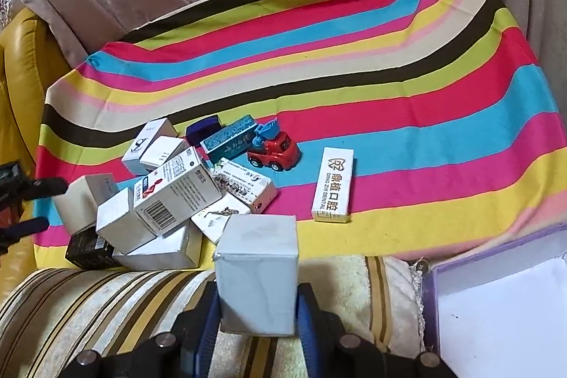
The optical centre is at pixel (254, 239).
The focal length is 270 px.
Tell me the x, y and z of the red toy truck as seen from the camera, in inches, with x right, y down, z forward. (0.7, -2.7, 10.6)
